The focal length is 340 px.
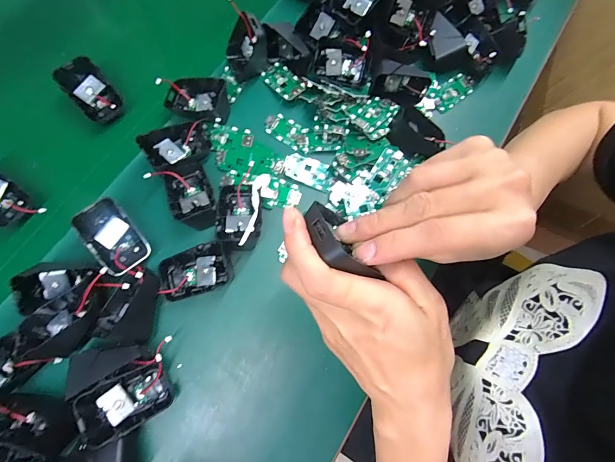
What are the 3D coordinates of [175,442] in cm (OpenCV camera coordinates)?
(-12.2, 19.5, 31.3)

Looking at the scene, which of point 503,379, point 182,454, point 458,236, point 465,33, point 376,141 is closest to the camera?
point 458,236

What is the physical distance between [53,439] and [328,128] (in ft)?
1.316

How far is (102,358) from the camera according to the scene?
0.295 m

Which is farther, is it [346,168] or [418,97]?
[418,97]

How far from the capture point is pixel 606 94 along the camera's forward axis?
0.393 m

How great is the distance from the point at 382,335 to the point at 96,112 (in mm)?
401

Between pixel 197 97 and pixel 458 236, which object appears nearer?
pixel 458 236

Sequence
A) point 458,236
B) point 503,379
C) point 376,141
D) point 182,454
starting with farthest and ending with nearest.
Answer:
point 376,141 → point 182,454 → point 503,379 → point 458,236

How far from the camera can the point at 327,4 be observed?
1.323 ft

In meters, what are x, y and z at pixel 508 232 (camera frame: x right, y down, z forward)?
(0.096, 0.001, 0.162)

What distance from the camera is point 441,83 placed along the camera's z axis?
43.5 centimetres

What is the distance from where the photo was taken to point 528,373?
240 millimetres

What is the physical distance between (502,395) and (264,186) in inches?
10.81

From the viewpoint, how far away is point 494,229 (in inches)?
6.40

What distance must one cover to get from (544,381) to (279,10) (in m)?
0.498

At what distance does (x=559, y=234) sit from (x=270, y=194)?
448mm

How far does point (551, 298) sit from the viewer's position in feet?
0.797

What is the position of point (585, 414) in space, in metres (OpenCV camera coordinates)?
(0.162, 0.106, 0.197)

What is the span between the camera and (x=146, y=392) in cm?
31.1

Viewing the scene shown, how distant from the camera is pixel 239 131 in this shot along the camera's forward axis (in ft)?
1.284

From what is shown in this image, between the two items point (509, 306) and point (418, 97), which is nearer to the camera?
point (509, 306)

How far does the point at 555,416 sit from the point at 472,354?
0.216ft
